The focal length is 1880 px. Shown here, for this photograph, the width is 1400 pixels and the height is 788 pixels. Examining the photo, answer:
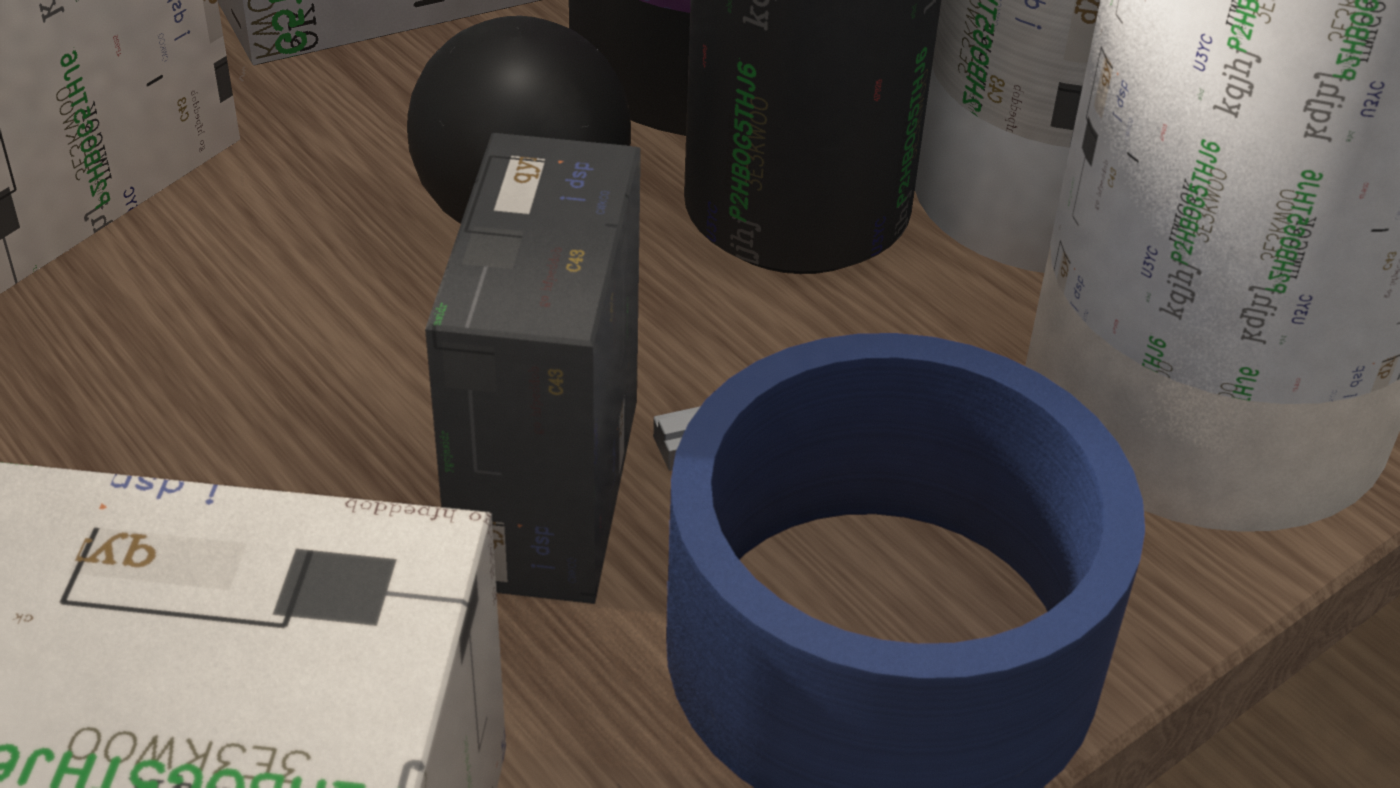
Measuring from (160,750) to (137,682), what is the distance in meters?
0.01

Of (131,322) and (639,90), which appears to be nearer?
(131,322)

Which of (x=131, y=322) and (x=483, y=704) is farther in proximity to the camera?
(x=131, y=322)

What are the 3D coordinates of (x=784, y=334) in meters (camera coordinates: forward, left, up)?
(0.468, -0.021, 0.015)

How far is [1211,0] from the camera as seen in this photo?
34.6 centimetres

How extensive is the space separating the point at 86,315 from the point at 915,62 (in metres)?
0.21

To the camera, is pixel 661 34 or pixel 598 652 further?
pixel 661 34

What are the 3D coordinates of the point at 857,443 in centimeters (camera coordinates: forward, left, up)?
(40.8, -3.4, -1.1)

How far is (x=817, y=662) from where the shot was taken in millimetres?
335

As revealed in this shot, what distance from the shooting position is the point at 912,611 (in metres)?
0.40

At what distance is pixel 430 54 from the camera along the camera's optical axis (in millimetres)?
553

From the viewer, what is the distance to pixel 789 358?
0.39 m

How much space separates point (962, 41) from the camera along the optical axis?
46.3 cm

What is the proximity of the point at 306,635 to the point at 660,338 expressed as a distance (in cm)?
17.7

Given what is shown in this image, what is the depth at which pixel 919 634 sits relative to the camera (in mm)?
400

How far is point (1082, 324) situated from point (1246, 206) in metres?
0.06

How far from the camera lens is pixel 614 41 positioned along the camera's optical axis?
518mm
